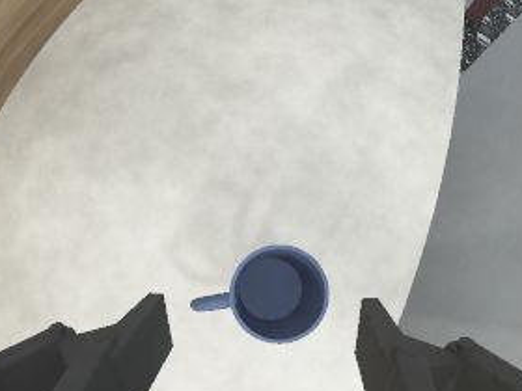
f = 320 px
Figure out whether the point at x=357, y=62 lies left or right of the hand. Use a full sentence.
The lateral correction needed for the point at x=357, y=62 is to the right.
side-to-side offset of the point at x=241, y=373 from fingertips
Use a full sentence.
Measured left/right from the fingertips, the point at x=241, y=373 sits 40 millimetres to the left.
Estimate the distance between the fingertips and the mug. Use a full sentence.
Right now, the mug is 220 millimetres from the gripper tips.
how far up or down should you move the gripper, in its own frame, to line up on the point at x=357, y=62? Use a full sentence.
The gripper's vertical error to the point at x=357, y=62, expressed in its own frame, is 171 millimetres up.
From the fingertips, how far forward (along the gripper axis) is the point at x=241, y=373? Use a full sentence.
Along where the gripper points, the separation between its tips and the point at x=241, y=373 is 164 millimetres.
